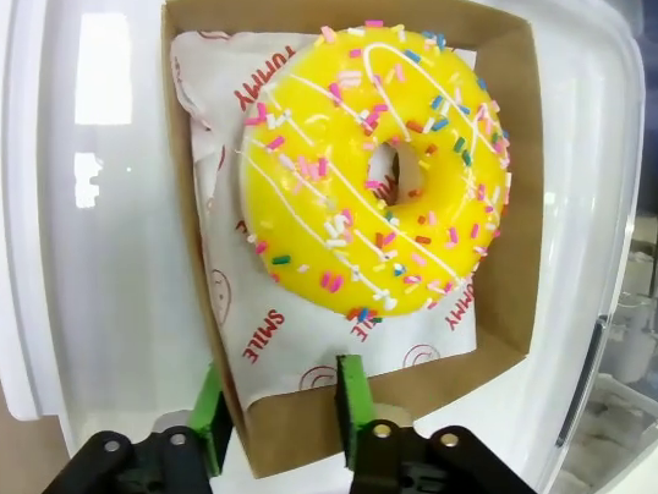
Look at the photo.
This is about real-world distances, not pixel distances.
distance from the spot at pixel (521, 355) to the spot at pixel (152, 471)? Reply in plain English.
In the real scene, the spot at pixel (521, 355) and the spot at pixel (152, 471) are separated by 15.5 cm, point to point.
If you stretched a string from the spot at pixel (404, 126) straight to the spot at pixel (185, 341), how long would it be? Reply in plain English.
The distance separating the spot at pixel (404, 126) and the spot at pixel (185, 341) is roughly 10.2 cm.
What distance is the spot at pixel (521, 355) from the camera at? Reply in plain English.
The z-distance from the camera to the spot at pixel (521, 355) is 17.8 cm.
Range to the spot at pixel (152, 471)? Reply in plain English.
Looking through the camera, the spot at pixel (152, 471) is about 8.4 cm away.
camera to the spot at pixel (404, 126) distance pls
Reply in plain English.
The z-distance from the camera to the spot at pixel (404, 126) is 13.0 cm.
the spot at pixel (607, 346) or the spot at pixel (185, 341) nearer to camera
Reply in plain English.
Looking at the spot at pixel (607, 346) and the spot at pixel (185, 341), the camera sits closer to the spot at pixel (185, 341).
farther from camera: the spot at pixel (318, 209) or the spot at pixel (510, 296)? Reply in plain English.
Between the spot at pixel (318, 209) and the spot at pixel (510, 296), the greater distance from the camera belongs to the spot at pixel (510, 296).
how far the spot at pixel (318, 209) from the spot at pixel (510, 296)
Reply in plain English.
The spot at pixel (318, 209) and the spot at pixel (510, 296) are 10.5 cm apart.
